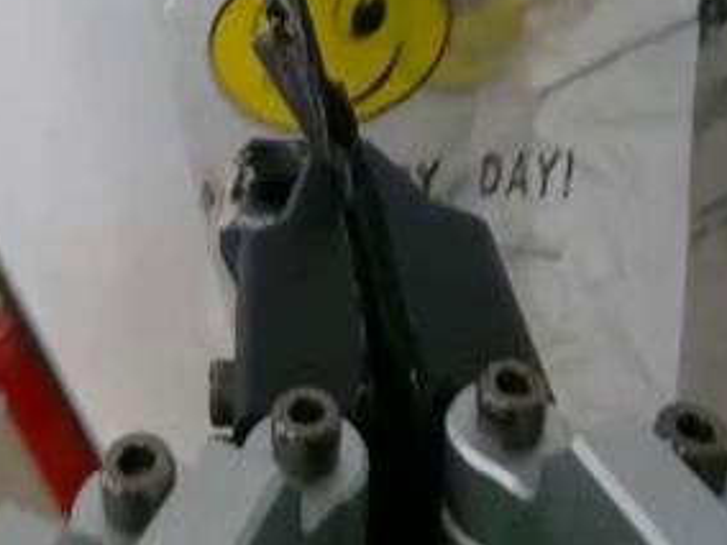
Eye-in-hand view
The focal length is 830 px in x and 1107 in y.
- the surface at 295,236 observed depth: 5 inches
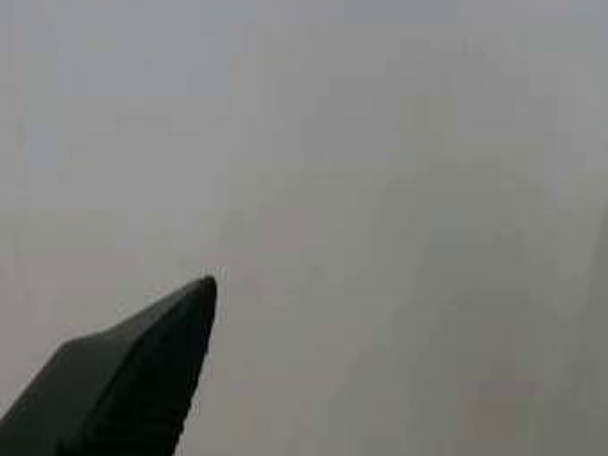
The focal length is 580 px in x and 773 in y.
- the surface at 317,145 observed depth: 17 inches
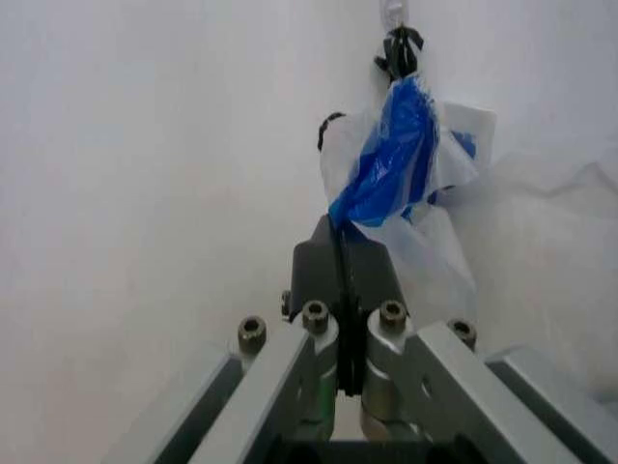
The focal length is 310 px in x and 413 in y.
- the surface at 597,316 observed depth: 23 inches
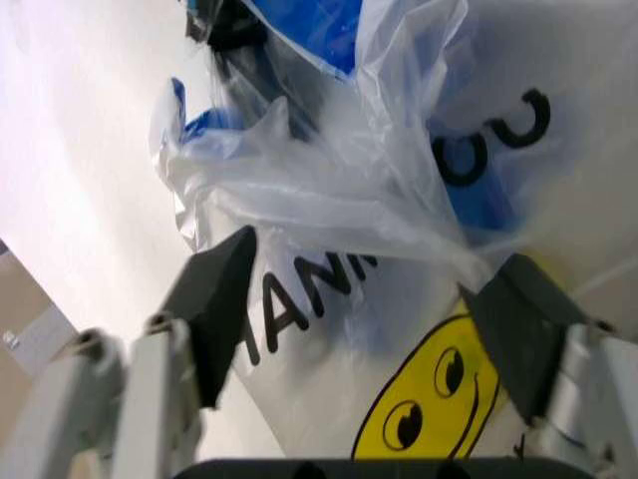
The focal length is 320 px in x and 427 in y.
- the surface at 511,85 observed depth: 6 inches
